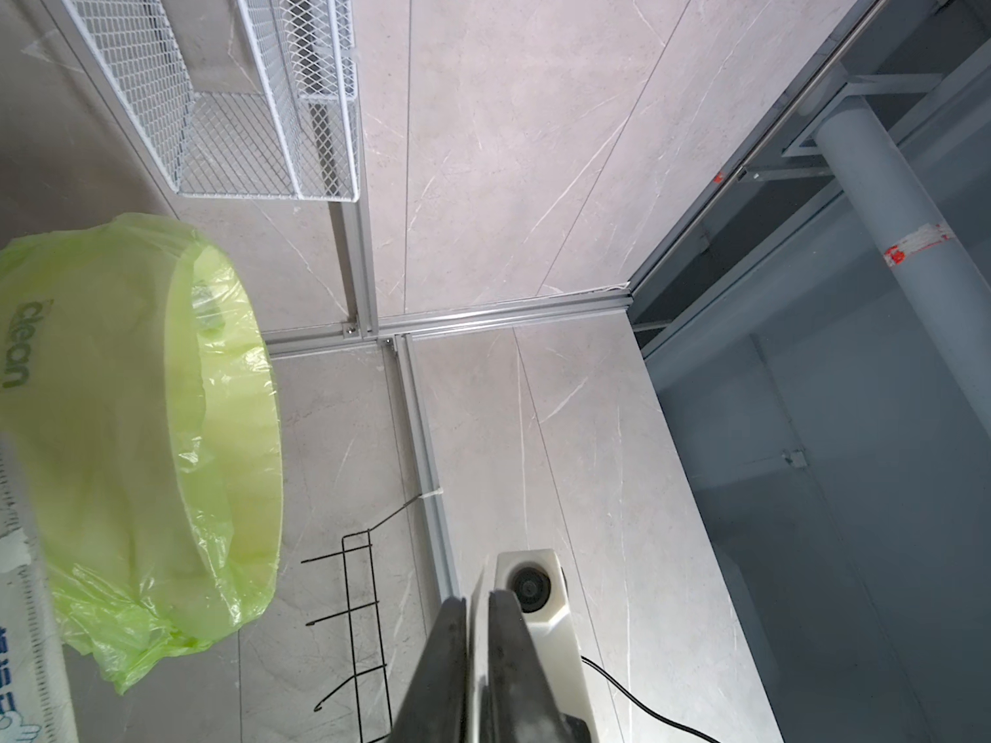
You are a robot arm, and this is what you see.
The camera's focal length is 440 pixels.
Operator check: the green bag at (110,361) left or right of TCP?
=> left
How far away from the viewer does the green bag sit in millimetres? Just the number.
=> 223
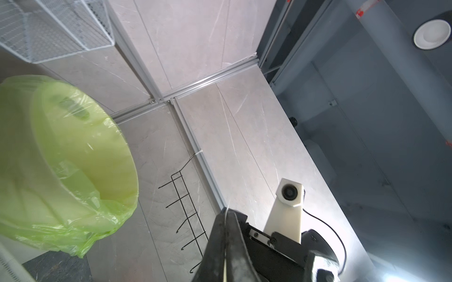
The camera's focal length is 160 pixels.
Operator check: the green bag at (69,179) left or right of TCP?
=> left
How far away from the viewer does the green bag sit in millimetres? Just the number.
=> 206
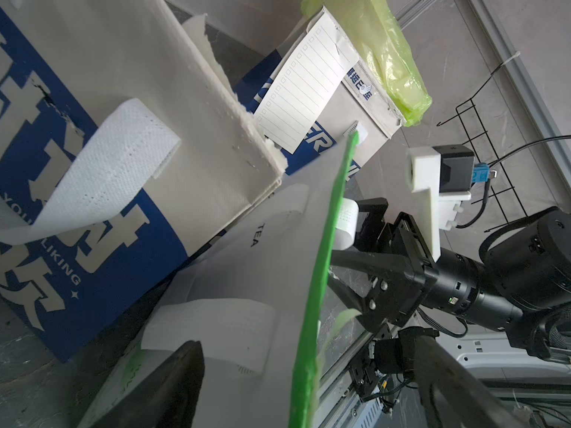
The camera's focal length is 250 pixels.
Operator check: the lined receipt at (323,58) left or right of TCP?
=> right
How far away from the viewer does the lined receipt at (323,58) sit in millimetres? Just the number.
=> 286
